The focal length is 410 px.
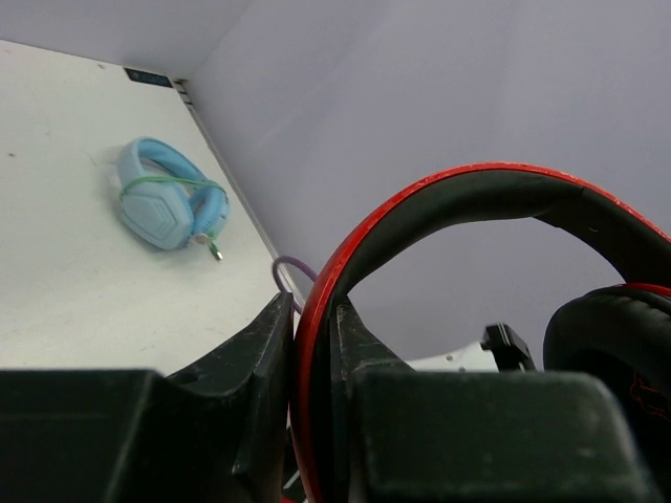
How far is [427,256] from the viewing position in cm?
77.2

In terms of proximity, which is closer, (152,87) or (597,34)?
(597,34)

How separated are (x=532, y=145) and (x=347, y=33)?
1.267 feet

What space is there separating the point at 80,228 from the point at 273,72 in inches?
19.33

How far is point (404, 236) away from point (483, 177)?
0.111 feet

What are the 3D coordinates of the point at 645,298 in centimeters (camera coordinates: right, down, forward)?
(11.5, 1.5, 14.7)

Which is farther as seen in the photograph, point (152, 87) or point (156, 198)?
point (152, 87)

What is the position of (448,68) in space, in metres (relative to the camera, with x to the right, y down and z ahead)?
(0.202, -0.314, 0.686)

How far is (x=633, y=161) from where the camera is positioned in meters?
0.592

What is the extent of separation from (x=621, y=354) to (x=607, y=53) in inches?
23.98

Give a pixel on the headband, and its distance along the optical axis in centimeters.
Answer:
(472, 194), 14.0 centimeters

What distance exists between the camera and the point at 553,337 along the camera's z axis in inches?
7.31

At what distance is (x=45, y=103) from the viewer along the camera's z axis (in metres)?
0.645

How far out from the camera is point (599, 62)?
58.8 cm

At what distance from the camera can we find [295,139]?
2.802 feet

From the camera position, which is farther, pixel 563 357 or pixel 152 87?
pixel 152 87

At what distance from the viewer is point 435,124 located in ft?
2.349

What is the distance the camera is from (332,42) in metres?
0.771
